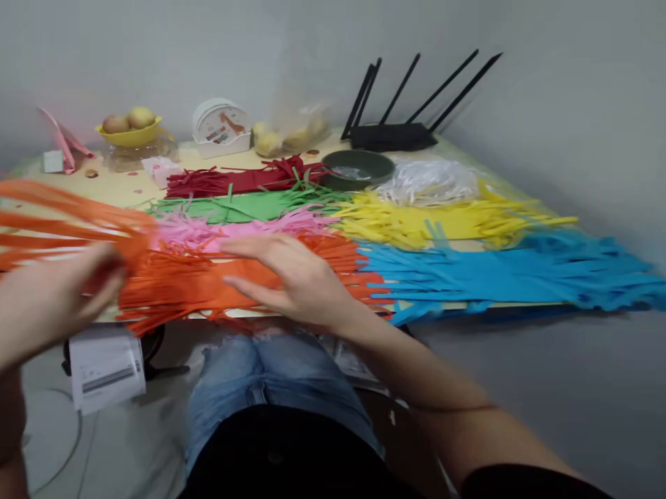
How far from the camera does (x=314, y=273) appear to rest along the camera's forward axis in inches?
7.52

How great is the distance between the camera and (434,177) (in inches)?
23.51

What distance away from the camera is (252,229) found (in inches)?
18.55

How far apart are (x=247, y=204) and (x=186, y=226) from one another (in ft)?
0.602

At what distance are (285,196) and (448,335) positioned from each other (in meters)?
0.972

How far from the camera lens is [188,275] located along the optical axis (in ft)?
1.176

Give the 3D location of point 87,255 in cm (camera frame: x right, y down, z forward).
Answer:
(-15.8, 0.5, 9.9)

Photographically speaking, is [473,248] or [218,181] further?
[473,248]

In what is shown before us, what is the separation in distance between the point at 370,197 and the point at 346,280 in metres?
0.255

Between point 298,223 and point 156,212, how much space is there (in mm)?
341

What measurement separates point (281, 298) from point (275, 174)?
551mm

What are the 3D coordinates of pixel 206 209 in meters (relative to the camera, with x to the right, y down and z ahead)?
(-0.272, -0.131, 0.465)

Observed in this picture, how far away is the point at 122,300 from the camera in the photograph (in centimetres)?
29.0

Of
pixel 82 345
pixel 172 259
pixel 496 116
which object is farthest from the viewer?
pixel 496 116

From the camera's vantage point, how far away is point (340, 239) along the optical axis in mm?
519

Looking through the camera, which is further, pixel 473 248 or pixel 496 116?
pixel 496 116

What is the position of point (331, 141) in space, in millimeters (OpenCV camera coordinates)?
(-5, -463, 803)

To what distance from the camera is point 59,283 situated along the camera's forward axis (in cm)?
8.1

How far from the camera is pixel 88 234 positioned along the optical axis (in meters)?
0.130

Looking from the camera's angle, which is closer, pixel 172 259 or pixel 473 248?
pixel 172 259

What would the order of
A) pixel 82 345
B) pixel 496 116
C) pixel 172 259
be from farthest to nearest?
pixel 496 116, pixel 82 345, pixel 172 259

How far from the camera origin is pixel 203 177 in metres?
0.538

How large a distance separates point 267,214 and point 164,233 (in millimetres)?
242
